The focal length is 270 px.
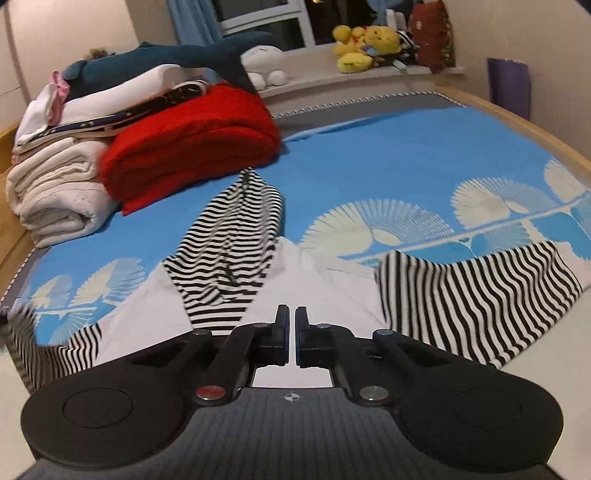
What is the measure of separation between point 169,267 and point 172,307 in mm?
87

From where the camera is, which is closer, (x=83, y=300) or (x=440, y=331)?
(x=440, y=331)

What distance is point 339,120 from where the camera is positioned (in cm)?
91.1

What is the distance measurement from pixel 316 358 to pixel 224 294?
0.358m

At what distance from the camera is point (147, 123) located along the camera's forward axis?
672mm

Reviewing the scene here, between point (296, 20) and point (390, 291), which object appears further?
point (296, 20)

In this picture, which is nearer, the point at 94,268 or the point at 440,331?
the point at 440,331

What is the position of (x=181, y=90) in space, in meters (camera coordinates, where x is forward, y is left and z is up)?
(0.691, 0.348, 0.479)

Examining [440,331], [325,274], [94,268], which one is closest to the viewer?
[440,331]

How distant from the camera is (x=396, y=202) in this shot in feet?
1.672

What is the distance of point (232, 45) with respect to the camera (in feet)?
2.171

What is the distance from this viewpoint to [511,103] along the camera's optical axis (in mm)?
774

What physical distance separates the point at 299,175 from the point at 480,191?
1.421ft

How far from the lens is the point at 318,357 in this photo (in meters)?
0.091

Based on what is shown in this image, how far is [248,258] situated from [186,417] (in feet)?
1.404

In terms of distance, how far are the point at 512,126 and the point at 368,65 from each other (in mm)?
686

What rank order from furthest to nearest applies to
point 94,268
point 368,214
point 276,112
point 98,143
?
point 276,112 > point 98,143 > point 94,268 > point 368,214

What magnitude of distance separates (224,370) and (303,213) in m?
0.497

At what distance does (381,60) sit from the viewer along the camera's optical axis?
1044 mm

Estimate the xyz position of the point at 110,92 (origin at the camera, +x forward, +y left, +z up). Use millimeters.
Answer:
(652, 608, 510)

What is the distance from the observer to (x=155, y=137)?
2.103 feet

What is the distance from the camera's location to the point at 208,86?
2.436 ft

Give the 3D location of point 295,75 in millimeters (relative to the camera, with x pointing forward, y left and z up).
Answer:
(1123, 2, 810)
